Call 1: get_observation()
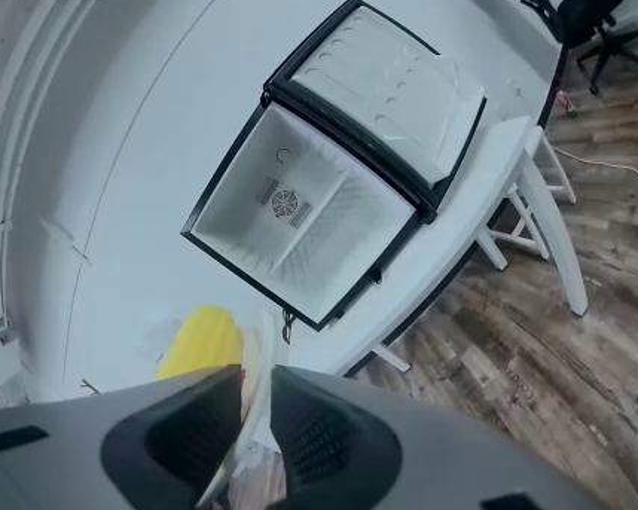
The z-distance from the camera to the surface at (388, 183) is 0.524 m.
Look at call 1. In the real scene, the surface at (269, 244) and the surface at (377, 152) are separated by 0.445 m, point to point.
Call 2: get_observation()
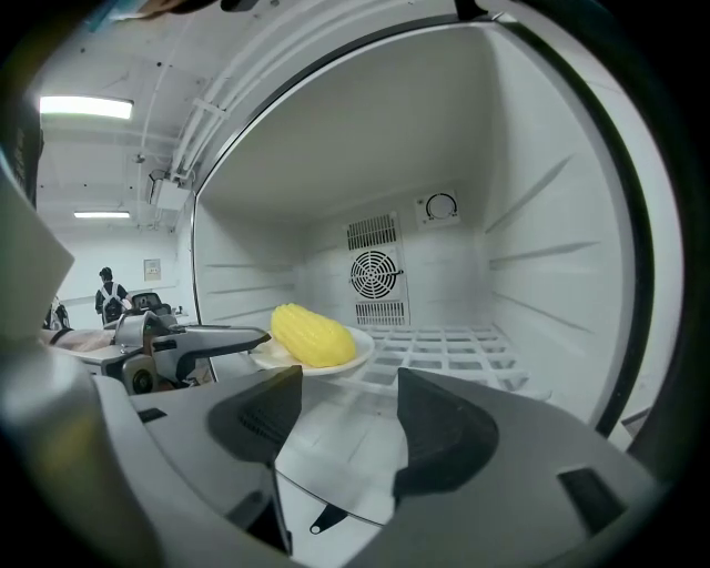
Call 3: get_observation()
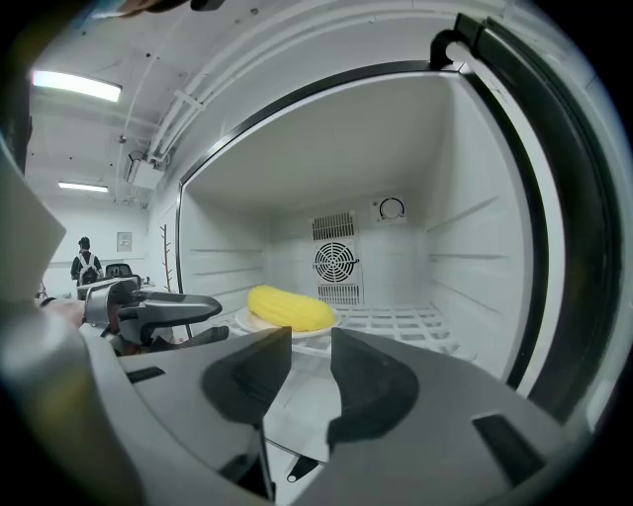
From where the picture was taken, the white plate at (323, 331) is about 0.150 m away.
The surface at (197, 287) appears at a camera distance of 0.210 m.
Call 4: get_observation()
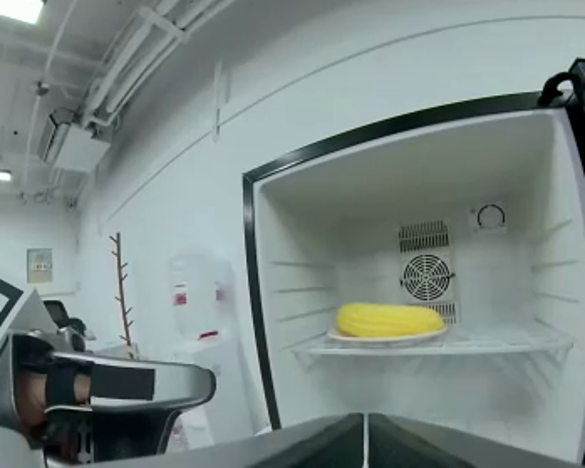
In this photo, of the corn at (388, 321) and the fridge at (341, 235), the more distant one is the fridge.
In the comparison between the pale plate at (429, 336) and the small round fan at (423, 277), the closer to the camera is the pale plate.
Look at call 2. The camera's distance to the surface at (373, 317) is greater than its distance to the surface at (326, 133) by 0.164 m.
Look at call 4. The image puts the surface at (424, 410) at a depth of 0.343 m.
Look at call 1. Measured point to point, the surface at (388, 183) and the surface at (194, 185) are 1.036 m apart.
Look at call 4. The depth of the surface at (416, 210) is 0.423 m.
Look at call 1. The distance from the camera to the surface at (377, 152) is 0.452 m.
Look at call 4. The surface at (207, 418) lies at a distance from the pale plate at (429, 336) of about 1.135 m.
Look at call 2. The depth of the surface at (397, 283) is 0.268 m.
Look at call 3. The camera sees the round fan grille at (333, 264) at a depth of 0.304 m.
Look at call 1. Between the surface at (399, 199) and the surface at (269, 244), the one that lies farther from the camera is the surface at (269, 244).
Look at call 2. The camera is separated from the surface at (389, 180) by 0.222 m.
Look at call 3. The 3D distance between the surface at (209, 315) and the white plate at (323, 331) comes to 0.118 m.
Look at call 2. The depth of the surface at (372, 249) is 0.284 m.
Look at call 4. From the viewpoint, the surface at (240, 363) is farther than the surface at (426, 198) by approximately 0.849 m.
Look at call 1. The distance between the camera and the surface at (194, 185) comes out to 1.081 m.
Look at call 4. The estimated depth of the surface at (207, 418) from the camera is 0.959 m.
